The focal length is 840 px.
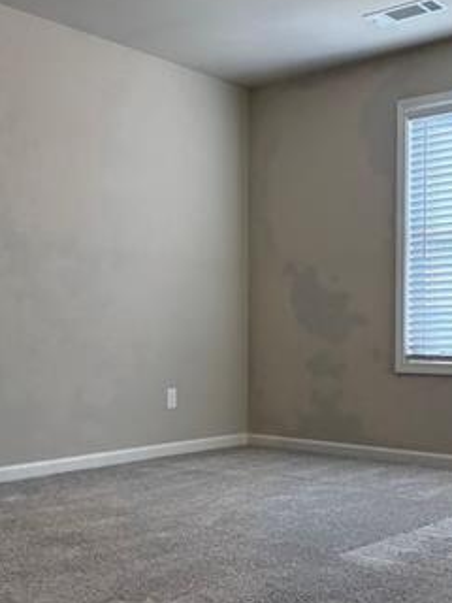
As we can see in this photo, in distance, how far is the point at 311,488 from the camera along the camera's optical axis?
4064 mm

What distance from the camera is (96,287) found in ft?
15.7

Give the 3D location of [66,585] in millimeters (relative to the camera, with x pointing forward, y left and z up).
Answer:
(2466, 479, -853)

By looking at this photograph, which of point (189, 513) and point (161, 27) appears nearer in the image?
point (189, 513)

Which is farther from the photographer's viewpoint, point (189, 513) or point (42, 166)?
point (42, 166)

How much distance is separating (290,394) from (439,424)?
1.08m

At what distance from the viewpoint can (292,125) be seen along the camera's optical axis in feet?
18.4

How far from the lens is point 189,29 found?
4.72 metres

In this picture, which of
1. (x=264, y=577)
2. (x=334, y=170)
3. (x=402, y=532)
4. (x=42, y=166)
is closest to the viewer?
(x=264, y=577)

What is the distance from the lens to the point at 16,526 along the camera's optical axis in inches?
127

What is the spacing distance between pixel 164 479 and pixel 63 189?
5.49 feet

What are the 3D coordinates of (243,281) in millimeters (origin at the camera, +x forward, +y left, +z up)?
(5798, -122, 134)

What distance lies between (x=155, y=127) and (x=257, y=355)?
1.68m

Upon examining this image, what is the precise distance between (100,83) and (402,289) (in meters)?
2.14

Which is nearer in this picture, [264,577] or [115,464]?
[264,577]

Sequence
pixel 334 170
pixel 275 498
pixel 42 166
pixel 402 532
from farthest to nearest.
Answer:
pixel 334 170
pixel 42 166
pixel 275 498
pixel 402 532

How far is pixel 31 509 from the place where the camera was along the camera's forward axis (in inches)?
140

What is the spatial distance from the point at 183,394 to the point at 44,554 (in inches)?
100

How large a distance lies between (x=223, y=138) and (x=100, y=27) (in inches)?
50.7

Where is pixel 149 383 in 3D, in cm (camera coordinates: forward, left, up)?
(509, 47, -50)

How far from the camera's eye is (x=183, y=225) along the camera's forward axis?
536cm

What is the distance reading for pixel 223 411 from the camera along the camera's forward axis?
5.61m

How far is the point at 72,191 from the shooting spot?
466cm
